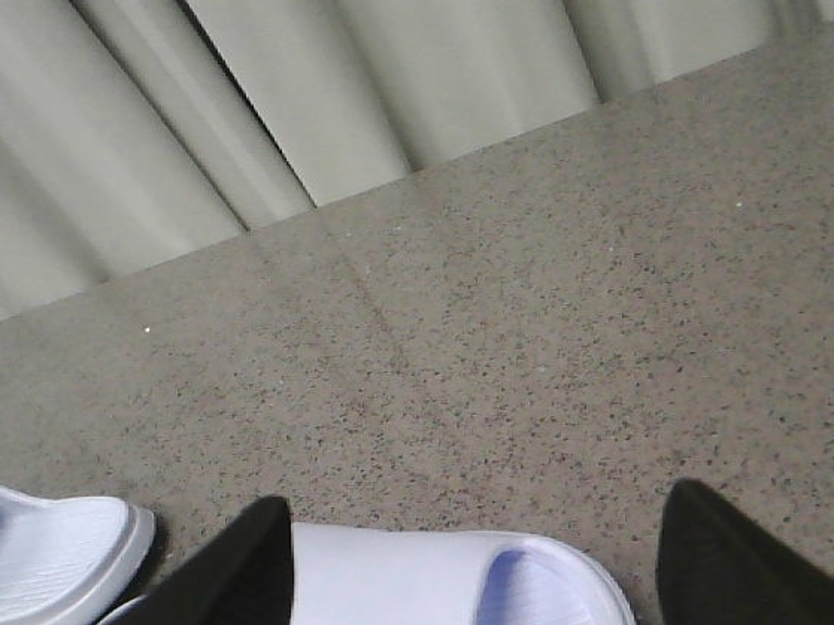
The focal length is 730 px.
What's the remaining forward stroke to the slipper at (70, 555)?
a: 38.4 centimetres b: 21.0 centimetres
b
From the wrist camera, does the slipper at (70, 555) show up left or right of the gripper?
a: right b: left
b
